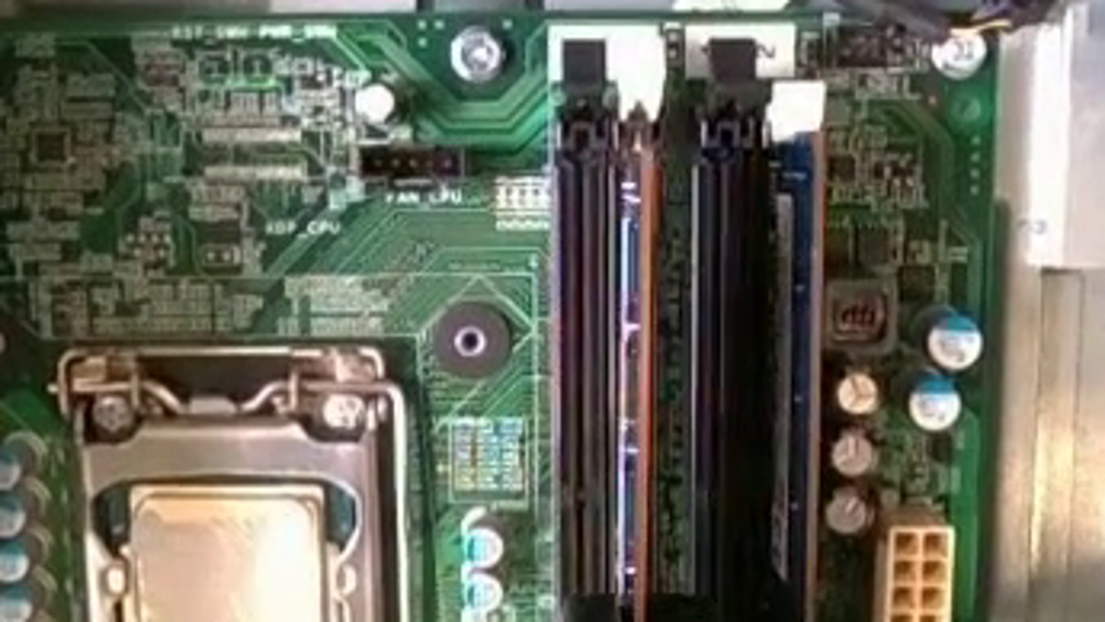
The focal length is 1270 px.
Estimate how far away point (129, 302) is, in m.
0.195
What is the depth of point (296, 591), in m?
0.197
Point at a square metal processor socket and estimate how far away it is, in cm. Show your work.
Location: (229, 607)
Endpoints: (132, 586), (328, 586)
Apparent span = 328 - 132 = 196 px
Real span ≈ 3.0 cm
Distance from the camera = focal length × real span / apparent span = 1270 × 3.0 / 196 = 19.4 cm
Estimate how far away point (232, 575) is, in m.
0.196
